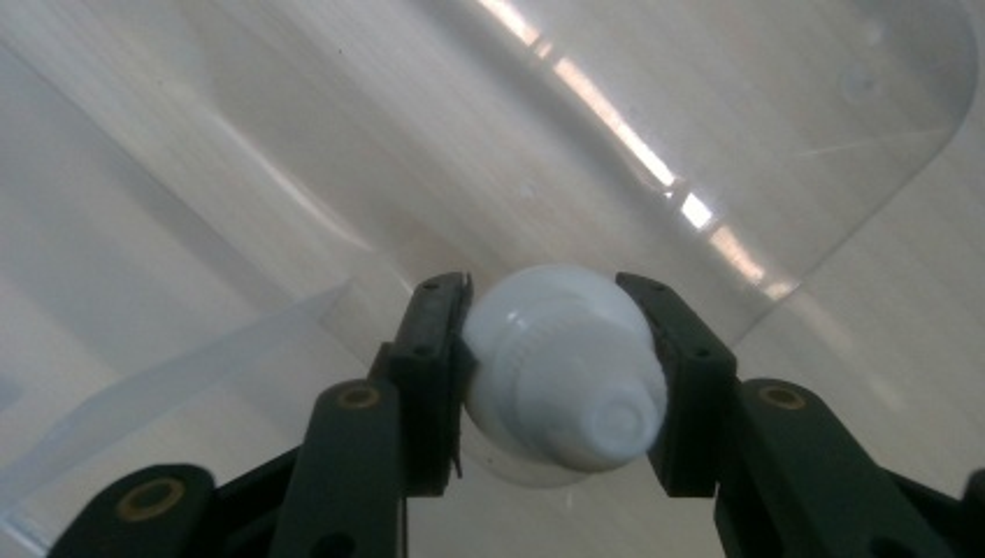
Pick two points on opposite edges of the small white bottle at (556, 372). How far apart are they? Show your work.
Physical size: about 3.0 cm
Edge pixels: (467, 398), (652, 345)
Size in the image = sqrt((652 - 467)^2 + (398 - 345)^2) = 192 px
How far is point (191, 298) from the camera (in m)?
0.150
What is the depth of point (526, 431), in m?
0.071
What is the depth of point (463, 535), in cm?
16.0
